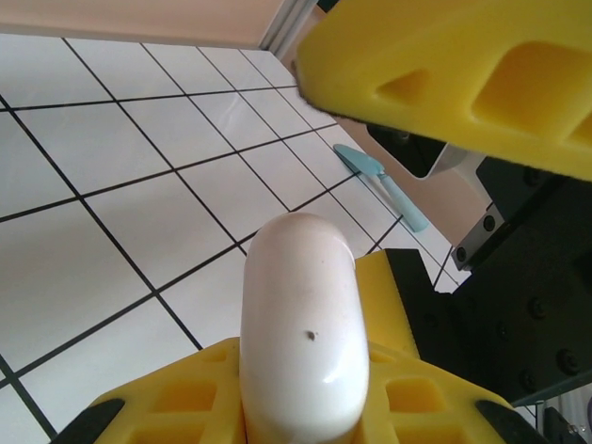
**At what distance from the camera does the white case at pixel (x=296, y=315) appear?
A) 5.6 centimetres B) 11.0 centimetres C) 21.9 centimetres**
A

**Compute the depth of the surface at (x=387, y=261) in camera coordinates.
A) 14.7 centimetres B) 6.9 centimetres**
A

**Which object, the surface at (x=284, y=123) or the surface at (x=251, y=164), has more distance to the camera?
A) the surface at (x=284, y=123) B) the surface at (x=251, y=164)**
A

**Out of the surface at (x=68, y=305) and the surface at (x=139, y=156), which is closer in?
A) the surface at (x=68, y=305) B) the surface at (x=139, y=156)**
A

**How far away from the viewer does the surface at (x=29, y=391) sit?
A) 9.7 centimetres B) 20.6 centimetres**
B

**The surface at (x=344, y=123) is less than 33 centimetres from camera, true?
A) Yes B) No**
B

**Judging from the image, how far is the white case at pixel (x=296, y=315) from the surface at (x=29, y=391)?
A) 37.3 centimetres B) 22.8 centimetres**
B

